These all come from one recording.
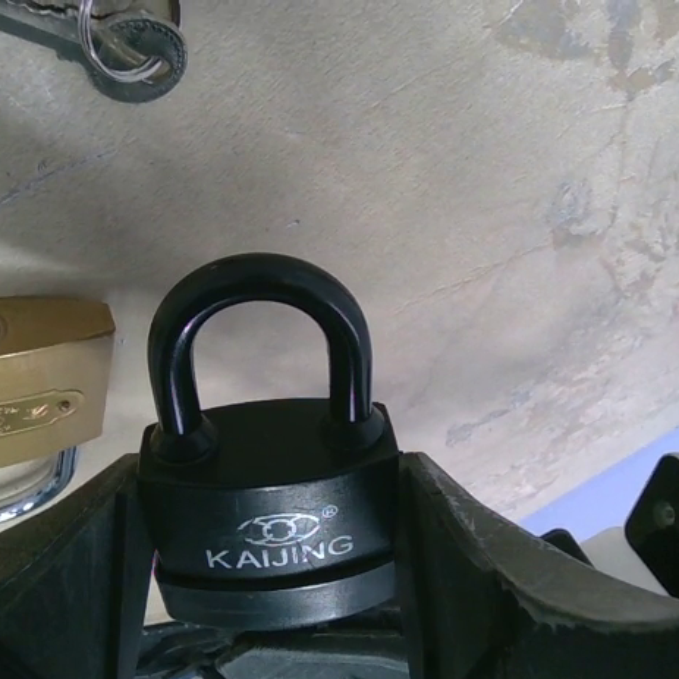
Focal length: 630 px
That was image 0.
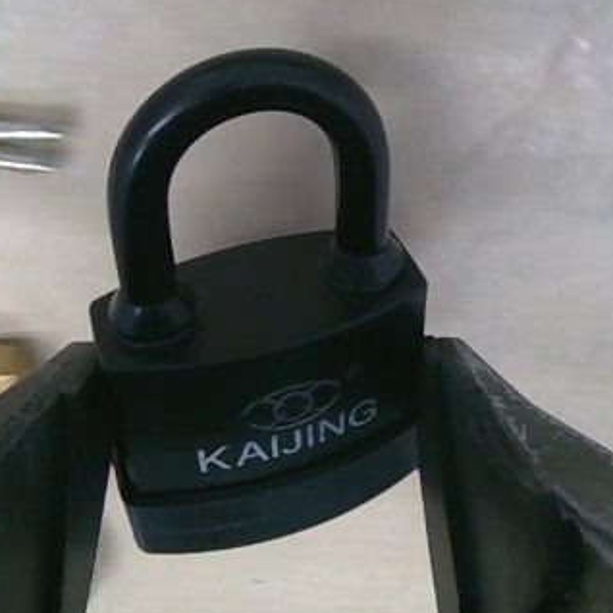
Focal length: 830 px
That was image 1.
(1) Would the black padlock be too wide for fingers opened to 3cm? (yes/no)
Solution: Yes
